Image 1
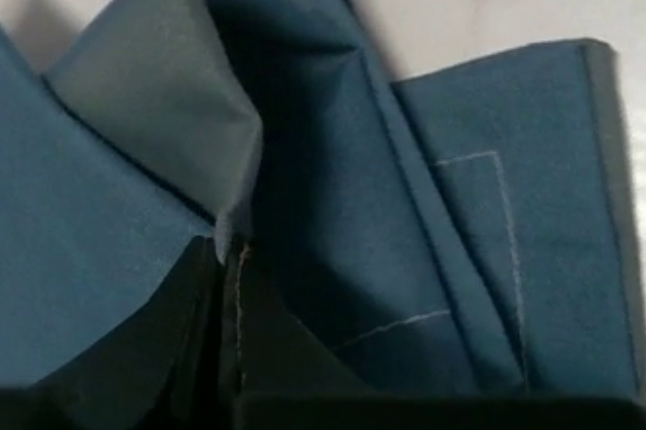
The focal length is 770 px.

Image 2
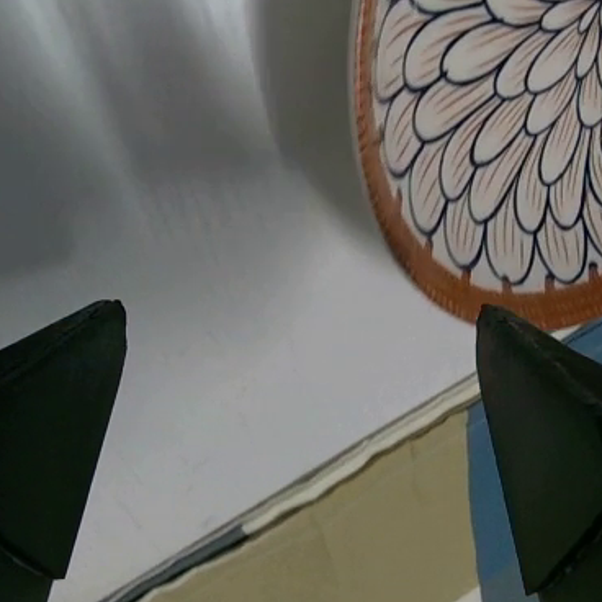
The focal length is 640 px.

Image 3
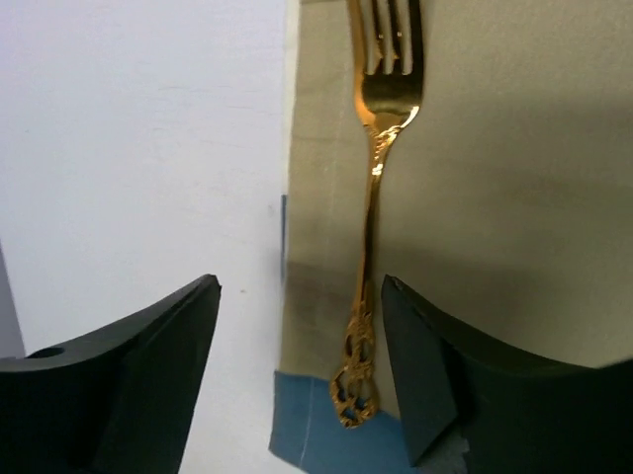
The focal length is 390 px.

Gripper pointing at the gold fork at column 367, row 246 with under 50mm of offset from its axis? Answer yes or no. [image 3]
Yes
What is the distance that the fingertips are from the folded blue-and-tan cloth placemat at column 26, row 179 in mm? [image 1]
68mm, roughly.
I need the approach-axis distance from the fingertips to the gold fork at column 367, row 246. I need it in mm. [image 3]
The gold fork at column 367, row 246: 18mm.
